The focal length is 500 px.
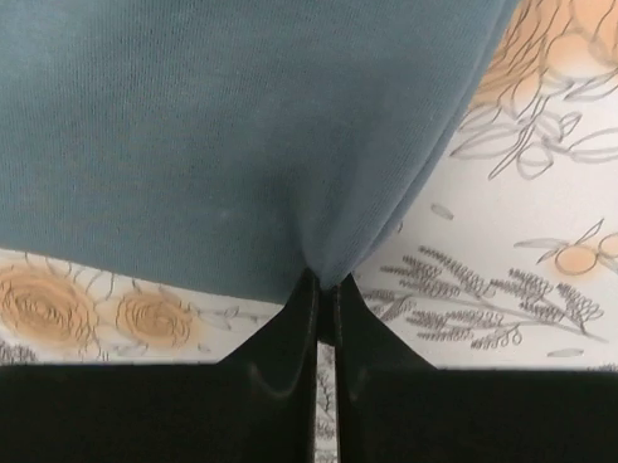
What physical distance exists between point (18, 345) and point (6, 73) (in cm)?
11.2

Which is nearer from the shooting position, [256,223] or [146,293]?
[256,223]

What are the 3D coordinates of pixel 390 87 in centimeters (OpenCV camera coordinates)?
(2.0, -3.5, 11.8)

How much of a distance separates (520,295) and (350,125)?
7.6 cm

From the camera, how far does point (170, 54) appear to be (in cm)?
12.2

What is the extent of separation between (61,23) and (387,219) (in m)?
0.096

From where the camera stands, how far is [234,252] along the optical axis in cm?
15.2

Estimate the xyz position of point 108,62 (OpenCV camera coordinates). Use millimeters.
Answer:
(-50, -42, 124)

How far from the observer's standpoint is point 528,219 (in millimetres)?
135

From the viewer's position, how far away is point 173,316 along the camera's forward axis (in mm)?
175

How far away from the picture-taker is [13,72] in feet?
0.424

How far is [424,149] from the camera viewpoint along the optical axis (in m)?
0.124

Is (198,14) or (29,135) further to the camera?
(29,135)

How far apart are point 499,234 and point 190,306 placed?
103 millimetres

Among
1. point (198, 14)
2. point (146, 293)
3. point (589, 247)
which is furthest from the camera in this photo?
point (146, 293)

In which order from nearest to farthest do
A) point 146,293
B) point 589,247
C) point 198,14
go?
point 198,14 < point 589,247 < point 146,293

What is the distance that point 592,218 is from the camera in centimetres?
13.2

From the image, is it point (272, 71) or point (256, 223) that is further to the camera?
point (256, 223)

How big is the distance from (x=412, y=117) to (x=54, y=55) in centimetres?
9.1

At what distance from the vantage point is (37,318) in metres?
0.185

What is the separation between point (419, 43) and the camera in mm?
112

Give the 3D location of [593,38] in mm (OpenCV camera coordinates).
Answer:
(65, -44, 107)
